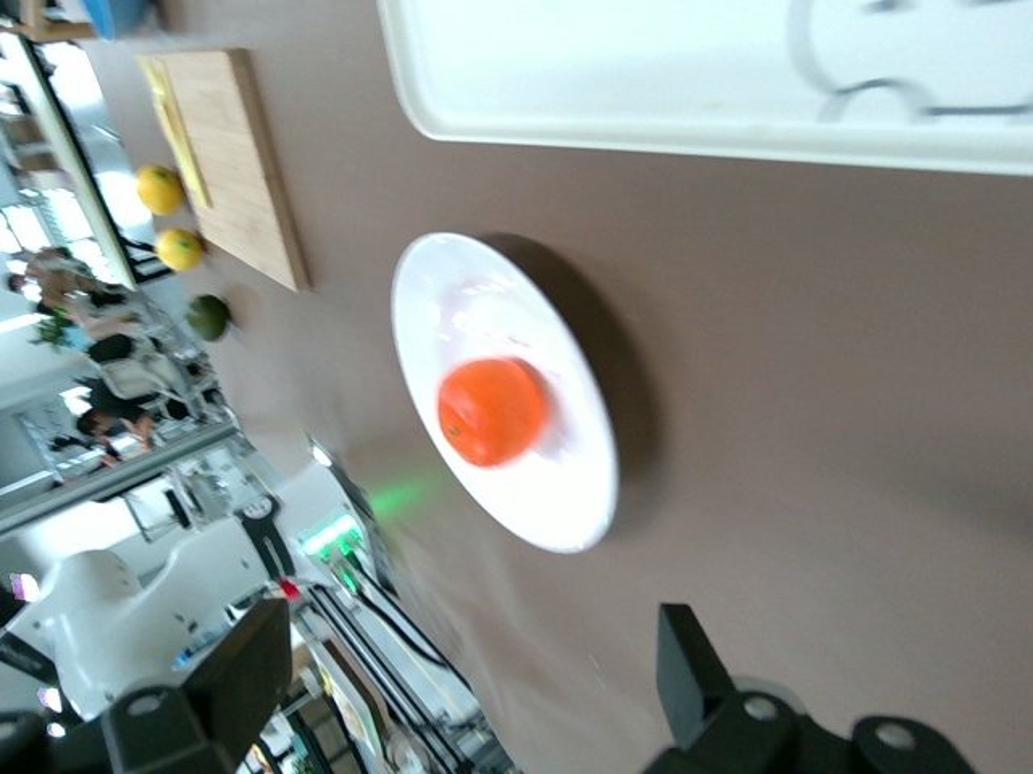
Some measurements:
Question: What's the orange's width (m)?
Answer: 0.074 metres

Question: Quick check: how far is the plate at x=539, y=503 from the orange at x=493, y=411 (m)?
Answer: 0.090 metres

